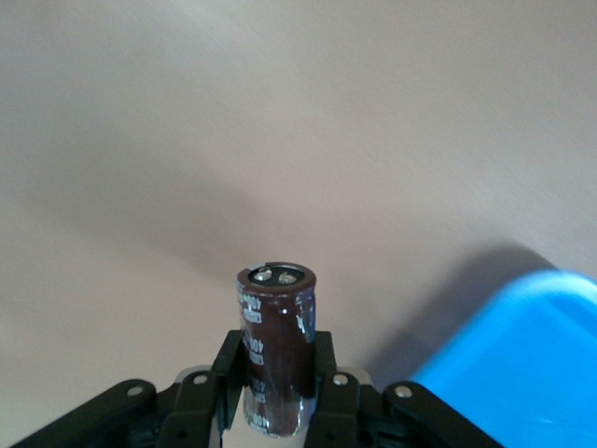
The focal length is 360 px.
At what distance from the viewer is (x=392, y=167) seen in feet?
0.718

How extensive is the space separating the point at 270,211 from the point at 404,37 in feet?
0.418

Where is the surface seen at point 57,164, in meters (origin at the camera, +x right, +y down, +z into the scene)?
(-0.164, -0.042, 0.241)

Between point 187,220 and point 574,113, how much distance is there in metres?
0.240

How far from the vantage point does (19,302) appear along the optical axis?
0.884 ft

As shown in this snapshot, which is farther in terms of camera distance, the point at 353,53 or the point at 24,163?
the point at 24,163

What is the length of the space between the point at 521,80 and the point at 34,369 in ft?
1.293

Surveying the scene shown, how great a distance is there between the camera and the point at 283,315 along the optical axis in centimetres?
12.8

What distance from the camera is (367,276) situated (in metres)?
0.237

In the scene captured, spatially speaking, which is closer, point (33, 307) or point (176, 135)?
point (176, 135)

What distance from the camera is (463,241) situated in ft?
0.737

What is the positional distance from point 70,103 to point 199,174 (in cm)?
9.4

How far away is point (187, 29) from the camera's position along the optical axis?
21.2cm

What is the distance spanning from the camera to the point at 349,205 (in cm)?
22.7

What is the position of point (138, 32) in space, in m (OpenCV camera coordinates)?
(-0.098, -0.118, 0.215)

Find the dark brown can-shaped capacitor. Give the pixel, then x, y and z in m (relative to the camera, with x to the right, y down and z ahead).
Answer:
(275, 346), at (-0.009, 0.043, 0.132)

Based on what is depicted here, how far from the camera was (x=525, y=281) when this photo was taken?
0.196m
